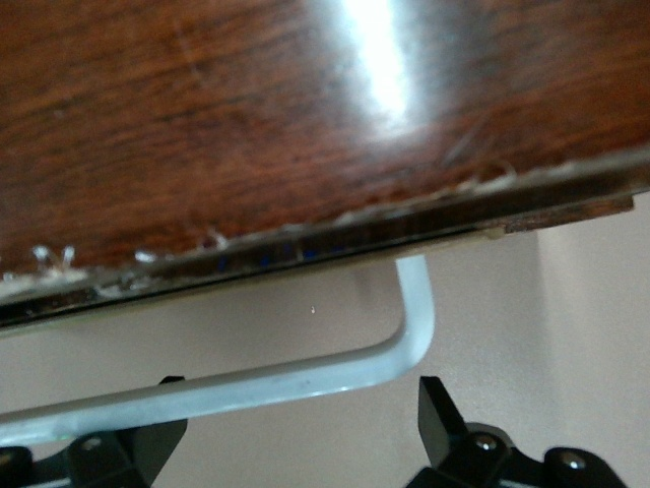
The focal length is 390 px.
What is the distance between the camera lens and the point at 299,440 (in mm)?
254

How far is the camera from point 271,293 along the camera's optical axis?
10.28 inches

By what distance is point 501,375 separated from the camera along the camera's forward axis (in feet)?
0.797

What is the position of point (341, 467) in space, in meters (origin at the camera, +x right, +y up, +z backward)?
(0.009, -0.140, -0.250)

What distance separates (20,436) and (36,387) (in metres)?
0.210

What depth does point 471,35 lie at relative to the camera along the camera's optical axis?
0.044 metres

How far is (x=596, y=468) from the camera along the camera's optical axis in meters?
0.094

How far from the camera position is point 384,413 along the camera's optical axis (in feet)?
0.818

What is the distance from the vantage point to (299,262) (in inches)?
2.41

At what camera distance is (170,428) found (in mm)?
137

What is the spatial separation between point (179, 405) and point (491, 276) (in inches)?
7.94

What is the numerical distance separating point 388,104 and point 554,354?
25.0 centimetres

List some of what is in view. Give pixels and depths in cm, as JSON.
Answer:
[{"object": "white loop handle", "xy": [306, 379], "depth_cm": 10.2}]

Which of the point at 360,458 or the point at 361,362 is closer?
the point at 361,362

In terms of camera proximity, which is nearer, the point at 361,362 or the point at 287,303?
the point at 361,362

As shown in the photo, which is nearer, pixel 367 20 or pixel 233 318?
pixel 367 20

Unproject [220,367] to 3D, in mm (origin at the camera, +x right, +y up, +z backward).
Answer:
(-72, -80, -263)

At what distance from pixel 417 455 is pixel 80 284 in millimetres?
249
